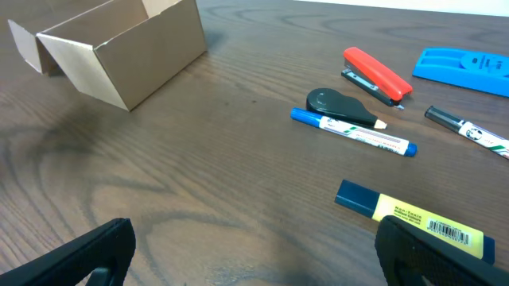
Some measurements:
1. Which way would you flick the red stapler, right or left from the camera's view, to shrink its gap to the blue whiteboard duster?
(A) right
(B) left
A
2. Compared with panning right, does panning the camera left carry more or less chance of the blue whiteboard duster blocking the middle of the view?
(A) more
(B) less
B
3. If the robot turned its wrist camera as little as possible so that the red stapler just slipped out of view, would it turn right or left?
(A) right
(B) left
B
